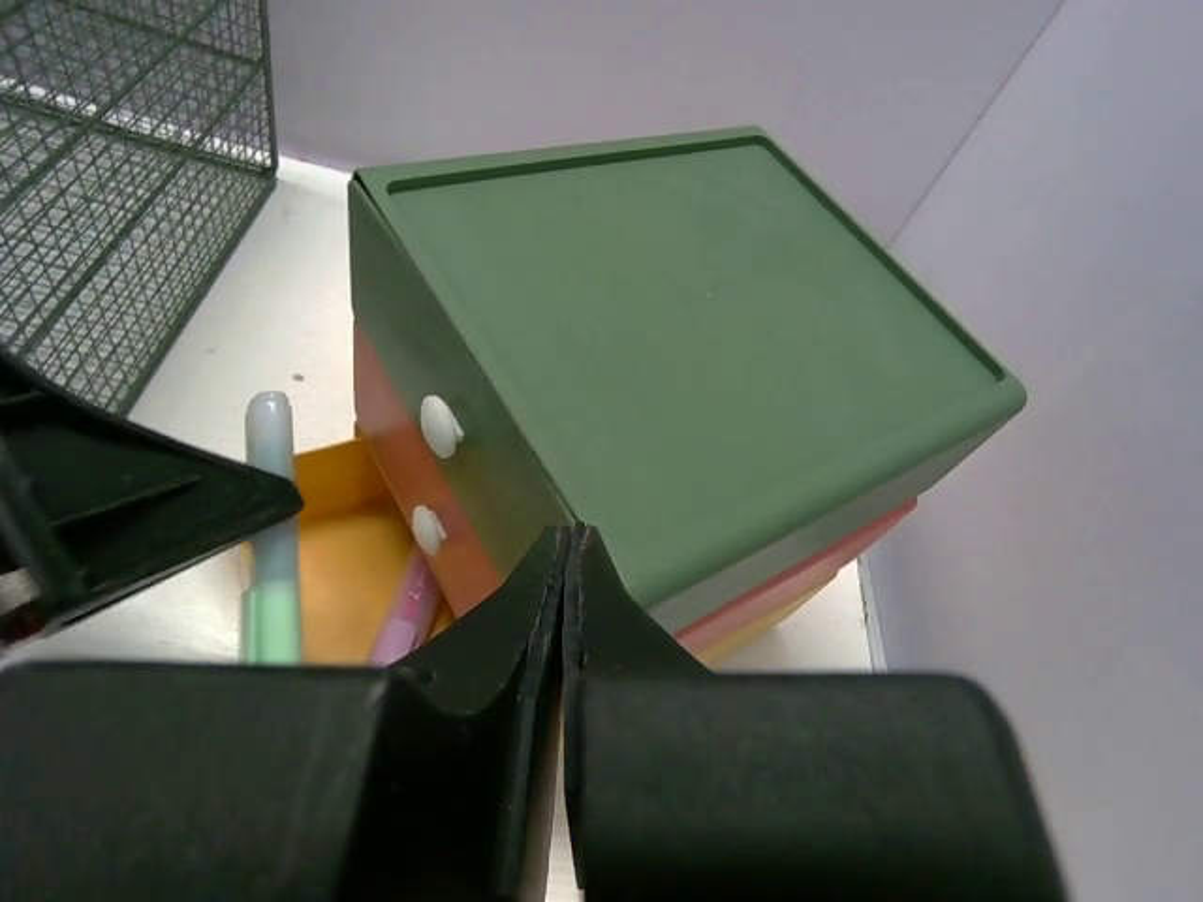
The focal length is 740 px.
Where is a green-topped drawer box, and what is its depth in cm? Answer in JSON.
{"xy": [673, 356], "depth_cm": 24.5}
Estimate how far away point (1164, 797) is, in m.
0.314
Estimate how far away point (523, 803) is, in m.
0.061
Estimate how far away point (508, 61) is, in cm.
54.4
